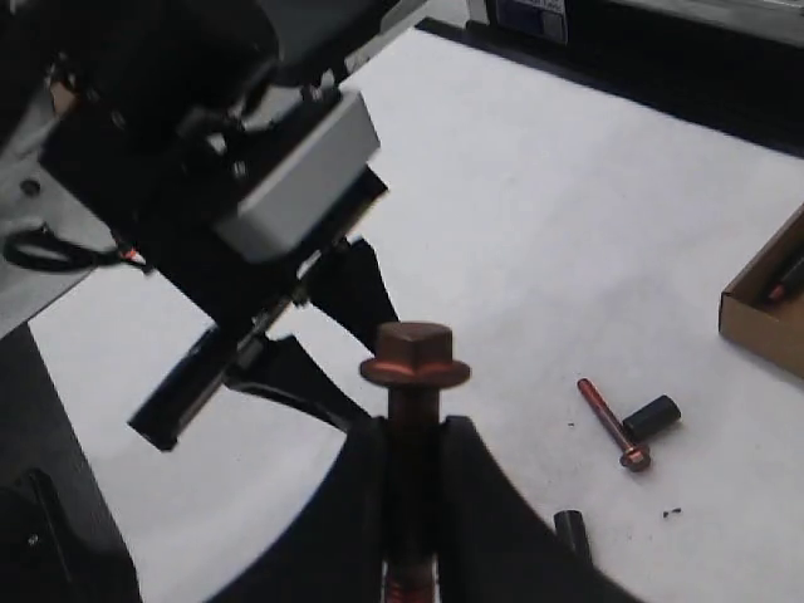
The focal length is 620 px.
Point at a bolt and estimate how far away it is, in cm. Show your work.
Pixel: (635, 459)
Endpoints: (584, 398), (645, 468)
Apparent size = √((645 − 584)² + (468 − 398)²) = 93 px
Physical size ≈ 6.3 cm
Depth = focal length × physical size / apparent size = 620 × 6.3 / 93 = 42.0 cm
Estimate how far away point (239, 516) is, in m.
0.47
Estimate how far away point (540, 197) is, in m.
0.57
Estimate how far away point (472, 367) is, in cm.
48.4
